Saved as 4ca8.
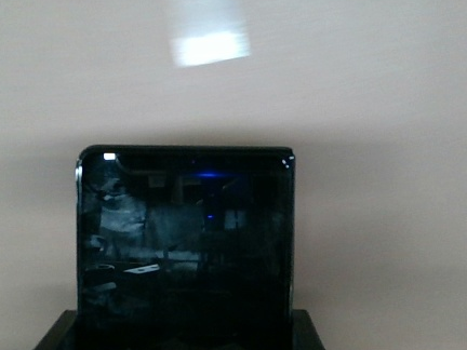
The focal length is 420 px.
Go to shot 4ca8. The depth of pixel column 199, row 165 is 13 cm.
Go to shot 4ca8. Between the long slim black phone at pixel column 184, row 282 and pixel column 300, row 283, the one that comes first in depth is the long slim black phone at pixel column 184, row 282.
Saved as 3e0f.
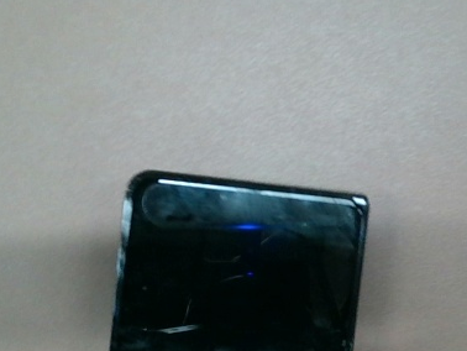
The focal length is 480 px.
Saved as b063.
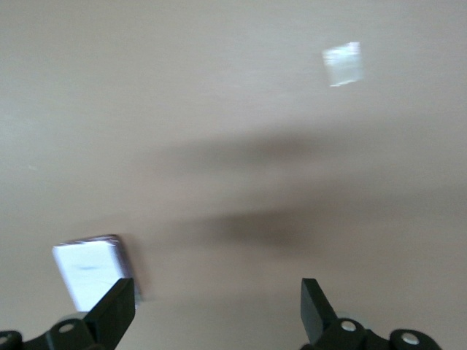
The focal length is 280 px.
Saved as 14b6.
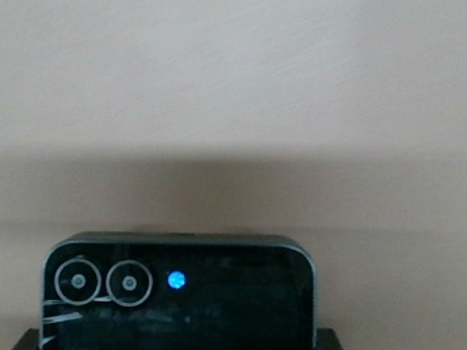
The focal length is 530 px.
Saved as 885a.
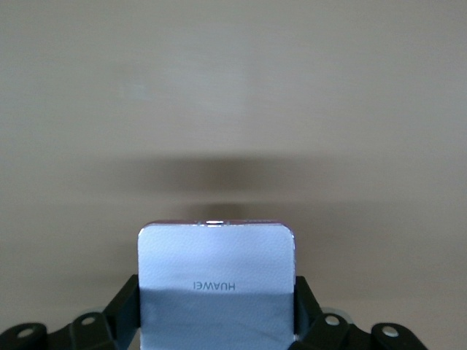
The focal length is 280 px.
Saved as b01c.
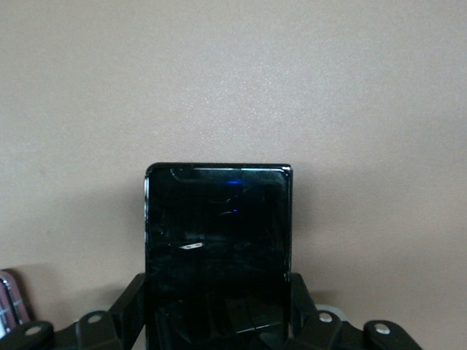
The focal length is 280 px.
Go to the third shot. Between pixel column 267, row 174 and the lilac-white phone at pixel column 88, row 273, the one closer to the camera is pixel column 267, row 174.
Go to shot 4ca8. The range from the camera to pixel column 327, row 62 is 17 cm.
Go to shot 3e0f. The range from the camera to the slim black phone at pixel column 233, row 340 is 14 cm.
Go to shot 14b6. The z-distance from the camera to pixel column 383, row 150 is 19 cm.
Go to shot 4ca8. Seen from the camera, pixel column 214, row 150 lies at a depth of 13 cm.
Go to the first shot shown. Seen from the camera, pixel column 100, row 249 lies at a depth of 13 cm.
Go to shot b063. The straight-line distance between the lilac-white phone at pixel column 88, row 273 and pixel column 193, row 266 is 12 cm.
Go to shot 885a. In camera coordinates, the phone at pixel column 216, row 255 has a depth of 13 cm.
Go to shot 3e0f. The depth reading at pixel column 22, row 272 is 15 cm.
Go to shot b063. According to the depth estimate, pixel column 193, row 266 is 30 cm from the camera.
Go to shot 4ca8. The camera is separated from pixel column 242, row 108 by 17 cm.
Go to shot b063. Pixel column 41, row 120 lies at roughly 29 cm from the camera.
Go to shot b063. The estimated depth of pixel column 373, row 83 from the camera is 23 cm.
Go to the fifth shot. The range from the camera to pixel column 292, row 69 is 22 cm.
